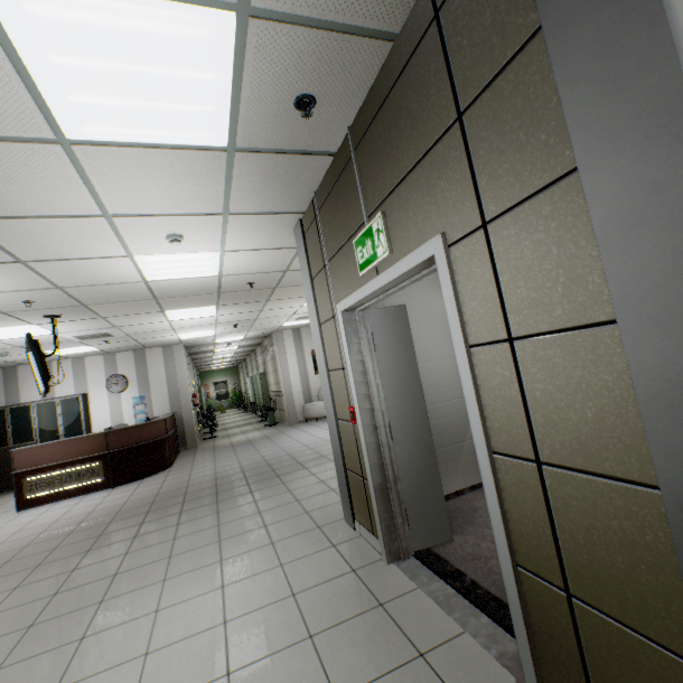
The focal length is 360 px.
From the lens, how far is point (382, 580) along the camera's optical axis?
273 cm

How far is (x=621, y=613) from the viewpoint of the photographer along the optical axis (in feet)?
4.02

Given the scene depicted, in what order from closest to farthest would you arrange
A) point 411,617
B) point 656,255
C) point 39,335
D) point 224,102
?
point 656,255 < point 224,102 < point 411,617 < point 39,335

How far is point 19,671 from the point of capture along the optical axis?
2.46 metres

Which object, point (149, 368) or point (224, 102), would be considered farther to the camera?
point (149, 368)

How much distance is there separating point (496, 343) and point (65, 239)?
3888mm

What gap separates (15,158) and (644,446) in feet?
11.5

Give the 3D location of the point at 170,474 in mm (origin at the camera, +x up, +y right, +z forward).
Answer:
(-2919, -3768, 7932)

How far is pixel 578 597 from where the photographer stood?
1375 millimetres

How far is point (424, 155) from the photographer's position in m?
1.81

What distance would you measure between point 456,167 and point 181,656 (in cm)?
327

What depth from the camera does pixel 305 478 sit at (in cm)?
574

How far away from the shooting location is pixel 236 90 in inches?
80.4

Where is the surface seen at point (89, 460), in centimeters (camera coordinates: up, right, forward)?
(-247, -525, 746)

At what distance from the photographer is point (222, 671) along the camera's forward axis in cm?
214

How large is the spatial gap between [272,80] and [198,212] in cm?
165

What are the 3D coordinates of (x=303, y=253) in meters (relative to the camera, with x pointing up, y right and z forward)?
(0.96, -0.41, 3.88)

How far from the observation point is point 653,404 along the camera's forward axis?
102 centimetres

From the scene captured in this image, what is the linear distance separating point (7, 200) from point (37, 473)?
6.81 meters

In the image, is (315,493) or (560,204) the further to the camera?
(315,493)

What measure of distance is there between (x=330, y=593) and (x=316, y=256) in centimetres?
288

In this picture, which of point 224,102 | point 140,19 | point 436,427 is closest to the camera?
point 140,19

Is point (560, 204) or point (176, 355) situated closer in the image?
point (560, 204)
